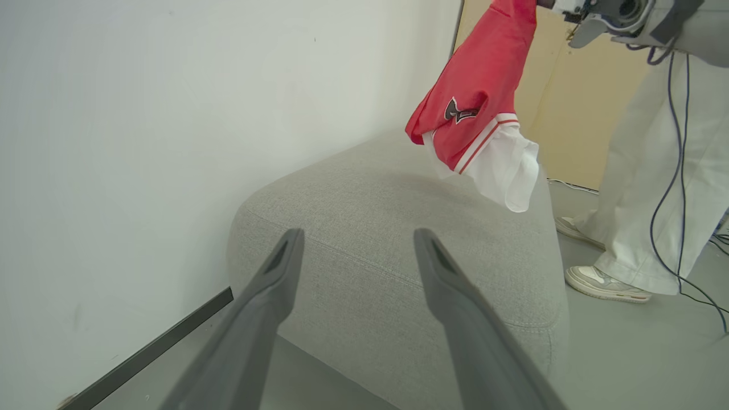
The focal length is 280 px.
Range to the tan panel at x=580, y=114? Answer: 1.449 m
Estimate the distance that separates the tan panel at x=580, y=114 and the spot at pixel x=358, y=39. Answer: 1.386 m
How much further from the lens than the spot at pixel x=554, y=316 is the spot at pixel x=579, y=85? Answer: 1.087 m
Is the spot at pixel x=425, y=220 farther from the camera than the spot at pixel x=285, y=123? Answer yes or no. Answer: no
